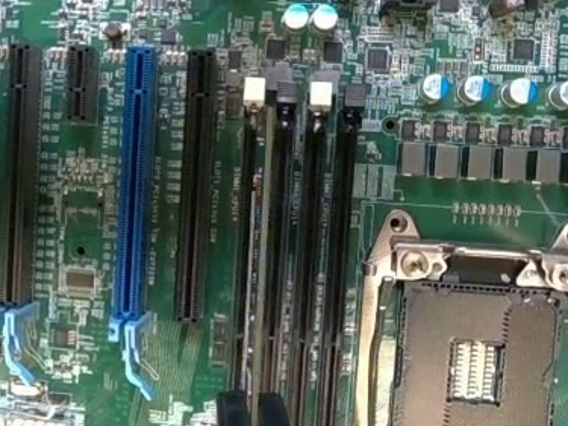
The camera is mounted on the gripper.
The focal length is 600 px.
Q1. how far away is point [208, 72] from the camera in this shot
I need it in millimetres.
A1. ~194 millimetres

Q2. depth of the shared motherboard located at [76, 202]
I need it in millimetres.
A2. ~203 millimetres

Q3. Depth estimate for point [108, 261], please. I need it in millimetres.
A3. ~205 millimetres

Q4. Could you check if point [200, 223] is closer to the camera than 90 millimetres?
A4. No

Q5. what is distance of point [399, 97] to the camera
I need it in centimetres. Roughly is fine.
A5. ~20 centimetres

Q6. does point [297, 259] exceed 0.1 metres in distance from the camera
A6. Yes

